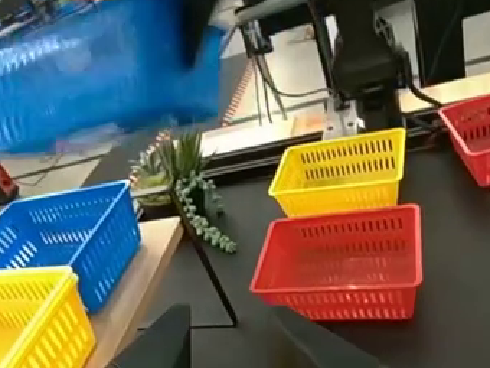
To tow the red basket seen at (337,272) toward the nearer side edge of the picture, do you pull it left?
no
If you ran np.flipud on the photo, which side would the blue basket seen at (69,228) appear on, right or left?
left
